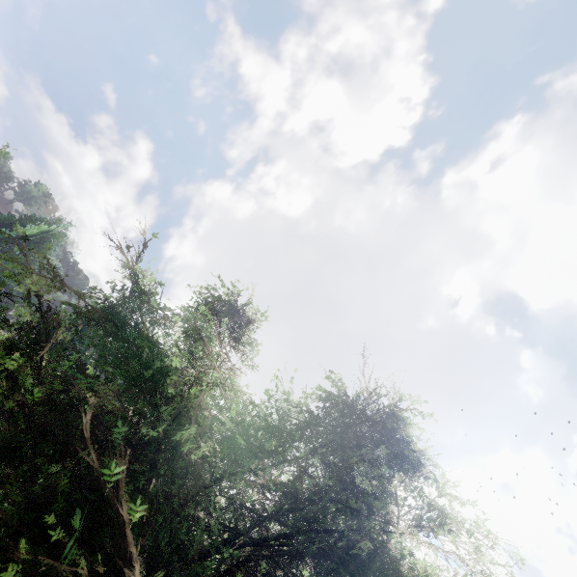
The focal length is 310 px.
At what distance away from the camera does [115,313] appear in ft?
11.1

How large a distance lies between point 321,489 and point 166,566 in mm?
1798

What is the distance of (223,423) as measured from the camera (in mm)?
3719

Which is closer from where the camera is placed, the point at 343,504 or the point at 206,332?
the point at 343,504

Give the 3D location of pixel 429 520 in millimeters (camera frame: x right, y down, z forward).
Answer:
(1079, 1778, 2314)

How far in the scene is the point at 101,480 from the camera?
44.0 inches

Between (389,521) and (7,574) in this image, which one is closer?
(7,574)

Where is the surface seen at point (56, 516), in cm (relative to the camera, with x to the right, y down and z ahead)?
(-85, 84, 113)

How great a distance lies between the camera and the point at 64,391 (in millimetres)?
1988

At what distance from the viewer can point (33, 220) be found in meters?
27.9

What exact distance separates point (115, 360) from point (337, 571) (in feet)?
9.64

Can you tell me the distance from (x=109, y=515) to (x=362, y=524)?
1.86 metres

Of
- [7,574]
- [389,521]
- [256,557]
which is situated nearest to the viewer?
[7,574]

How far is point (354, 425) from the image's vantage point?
383cm

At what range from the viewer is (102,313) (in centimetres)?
329

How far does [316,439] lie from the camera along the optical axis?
11.8 ft

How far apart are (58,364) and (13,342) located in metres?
0.93

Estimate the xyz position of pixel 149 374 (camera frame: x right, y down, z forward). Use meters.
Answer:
(-1.33, 0.84, 2.96)

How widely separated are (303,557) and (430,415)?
6.37 feet

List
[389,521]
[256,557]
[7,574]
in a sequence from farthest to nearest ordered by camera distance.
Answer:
[256,557] → [389,521] → [7,574]

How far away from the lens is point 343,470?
3033mm

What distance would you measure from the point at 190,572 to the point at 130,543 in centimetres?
108

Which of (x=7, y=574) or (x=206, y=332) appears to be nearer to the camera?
(x=7, y=574)
